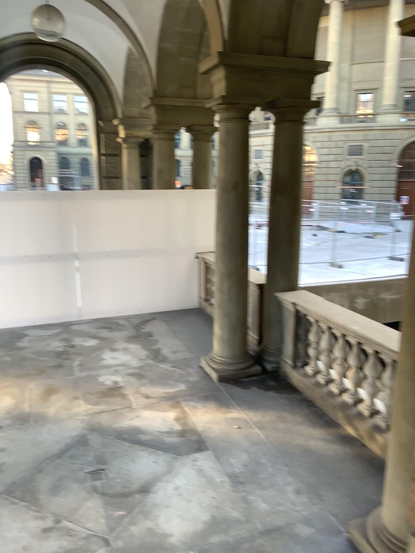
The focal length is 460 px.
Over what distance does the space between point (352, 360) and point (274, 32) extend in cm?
339

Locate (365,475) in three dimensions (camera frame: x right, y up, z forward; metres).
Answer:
(1.25, -1.61, 3.63)

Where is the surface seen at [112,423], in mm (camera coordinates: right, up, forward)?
(-896, -1456, 4379)

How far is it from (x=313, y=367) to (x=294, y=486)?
1603 millimetres

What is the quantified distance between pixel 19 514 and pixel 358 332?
3.05 meters

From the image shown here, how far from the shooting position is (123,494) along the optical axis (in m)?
3.44

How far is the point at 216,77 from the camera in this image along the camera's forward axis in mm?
4883

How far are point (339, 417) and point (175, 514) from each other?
189 centimetres

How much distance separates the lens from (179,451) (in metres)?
3.96

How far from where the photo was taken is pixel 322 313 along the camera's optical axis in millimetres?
4719

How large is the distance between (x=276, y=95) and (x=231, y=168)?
3.00ft

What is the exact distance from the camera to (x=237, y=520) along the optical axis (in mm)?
3168

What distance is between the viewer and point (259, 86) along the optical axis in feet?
15.9

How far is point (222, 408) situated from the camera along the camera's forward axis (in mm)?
4680

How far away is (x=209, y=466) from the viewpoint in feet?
12.3

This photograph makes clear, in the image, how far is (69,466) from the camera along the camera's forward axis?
12.3ft

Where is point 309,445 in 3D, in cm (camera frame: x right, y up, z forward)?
(90, -154, 405)
